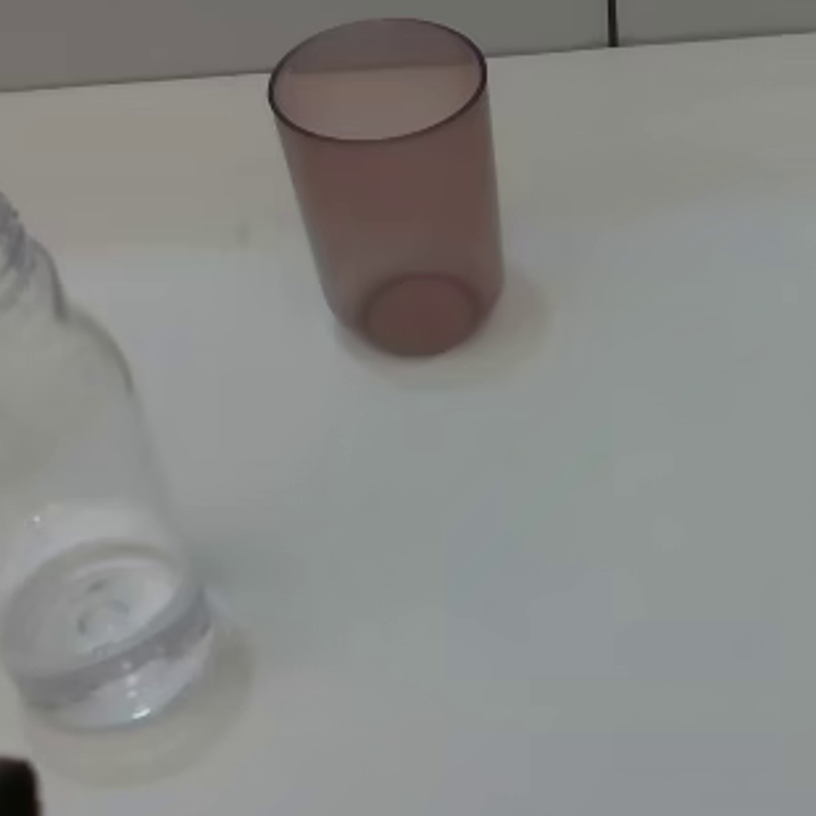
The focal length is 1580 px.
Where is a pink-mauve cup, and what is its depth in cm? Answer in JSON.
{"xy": [390, 182], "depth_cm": 49.7}
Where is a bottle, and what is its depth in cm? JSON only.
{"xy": [22, 459], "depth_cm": 38.5}
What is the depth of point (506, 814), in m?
0.423
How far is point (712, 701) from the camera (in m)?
0.444
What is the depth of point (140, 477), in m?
0.416
